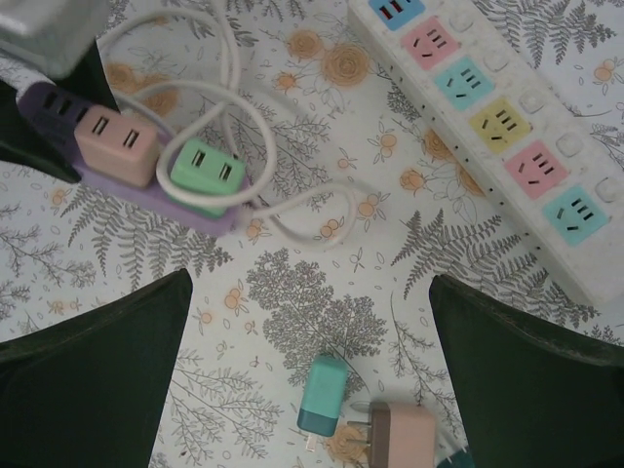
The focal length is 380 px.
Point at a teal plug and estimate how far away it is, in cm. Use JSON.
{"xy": [324, 394], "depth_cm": 25.8}
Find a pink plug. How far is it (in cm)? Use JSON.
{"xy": [118, 145], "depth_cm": 21.8}
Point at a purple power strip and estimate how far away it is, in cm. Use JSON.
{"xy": [53, 109], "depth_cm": 25.3}
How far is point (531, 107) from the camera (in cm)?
28.3
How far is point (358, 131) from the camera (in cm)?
32.4
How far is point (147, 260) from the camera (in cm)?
32.4
